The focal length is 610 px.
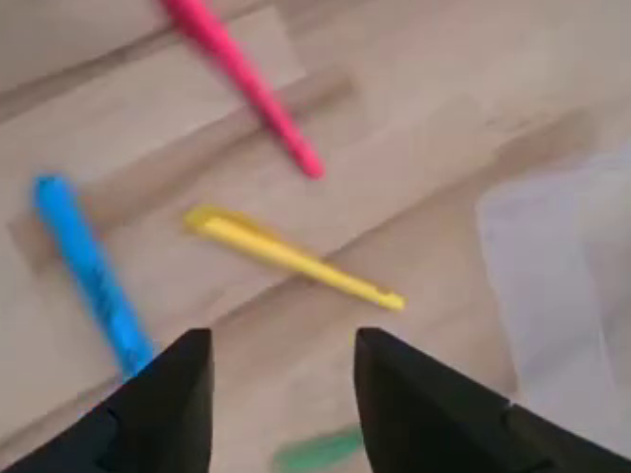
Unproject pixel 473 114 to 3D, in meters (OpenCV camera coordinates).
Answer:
(0.092, -0.073, 0.380)

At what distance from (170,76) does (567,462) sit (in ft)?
0.925

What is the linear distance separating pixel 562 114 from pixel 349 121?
146 mm

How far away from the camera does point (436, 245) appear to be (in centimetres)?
37.3

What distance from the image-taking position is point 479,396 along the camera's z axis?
8.1 cm

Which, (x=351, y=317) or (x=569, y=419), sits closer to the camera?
(x=351, y=317)

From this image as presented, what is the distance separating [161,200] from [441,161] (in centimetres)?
16.8

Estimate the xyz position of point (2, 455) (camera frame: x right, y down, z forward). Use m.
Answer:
(-0.153, 0.107, 0.278)

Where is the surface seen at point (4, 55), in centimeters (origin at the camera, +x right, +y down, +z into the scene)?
(-14.7, -8.6, 27.4)

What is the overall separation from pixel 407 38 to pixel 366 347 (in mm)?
293

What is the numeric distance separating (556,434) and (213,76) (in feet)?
0.912

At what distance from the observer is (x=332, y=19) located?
1.123ft

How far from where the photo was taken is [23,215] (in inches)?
10.99

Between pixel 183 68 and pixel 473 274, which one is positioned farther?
pixel 473 274

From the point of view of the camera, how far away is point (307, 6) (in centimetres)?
33.6

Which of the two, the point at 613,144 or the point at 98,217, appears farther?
the point at 613,144

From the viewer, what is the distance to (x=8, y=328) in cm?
27.8

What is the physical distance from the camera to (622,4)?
42.1cm

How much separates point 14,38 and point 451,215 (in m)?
0.257

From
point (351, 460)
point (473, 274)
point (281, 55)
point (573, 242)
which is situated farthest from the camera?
point (573, 242)

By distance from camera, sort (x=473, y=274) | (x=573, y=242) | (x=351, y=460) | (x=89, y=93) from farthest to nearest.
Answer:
(x=573, y=242) > (x=473, y=274) > (x=351, y=460) > (x=89, y=93)

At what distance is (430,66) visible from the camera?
0.368 meters

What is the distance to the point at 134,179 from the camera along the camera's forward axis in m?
0.301
